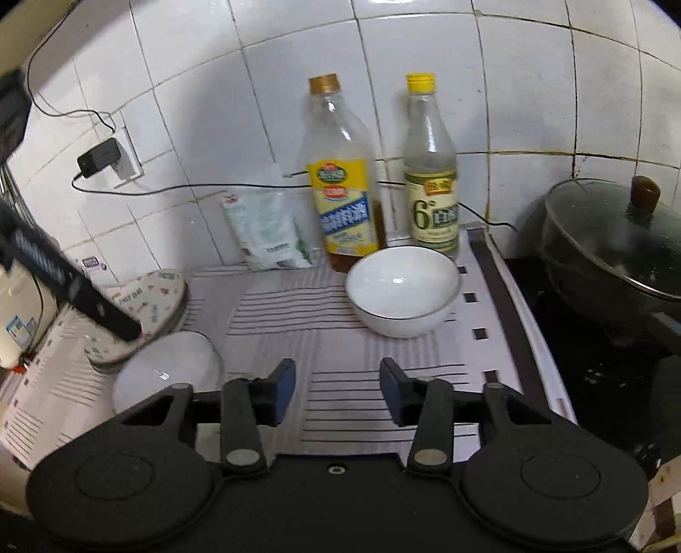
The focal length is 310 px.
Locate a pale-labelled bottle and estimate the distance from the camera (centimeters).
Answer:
(432, 187), 32.5 centimeters

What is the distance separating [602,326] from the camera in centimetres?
23.8

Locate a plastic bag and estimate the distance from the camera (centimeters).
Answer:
(268, 230), 42.2 centimeters

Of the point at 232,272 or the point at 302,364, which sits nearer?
the point at 302,364

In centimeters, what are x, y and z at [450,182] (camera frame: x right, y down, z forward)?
(12.6, -11.6, 32.3)

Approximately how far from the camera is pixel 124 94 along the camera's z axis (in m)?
0.338

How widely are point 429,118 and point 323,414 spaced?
0.316m

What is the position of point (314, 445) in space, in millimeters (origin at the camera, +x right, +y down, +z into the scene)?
(-18, 136, 253)

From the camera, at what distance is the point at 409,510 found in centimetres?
4.3

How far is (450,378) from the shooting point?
27.4cm

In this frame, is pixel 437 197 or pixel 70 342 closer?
pixel 437 197

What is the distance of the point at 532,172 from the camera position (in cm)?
37.5

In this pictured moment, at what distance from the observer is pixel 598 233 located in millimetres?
297

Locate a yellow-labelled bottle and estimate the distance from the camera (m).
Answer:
[341, 204], 0.363 m

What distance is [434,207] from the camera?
1.118 ft

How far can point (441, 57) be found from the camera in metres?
0.298

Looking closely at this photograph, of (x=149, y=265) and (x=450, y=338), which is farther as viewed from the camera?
(x=149, y=265)

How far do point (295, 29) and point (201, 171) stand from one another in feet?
0.807

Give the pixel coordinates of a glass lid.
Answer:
(613, 238)

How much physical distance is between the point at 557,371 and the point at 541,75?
370 mm

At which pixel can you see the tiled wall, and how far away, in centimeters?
(192, 106), 36.0 centimeters

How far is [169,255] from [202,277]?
10.1 centimetres
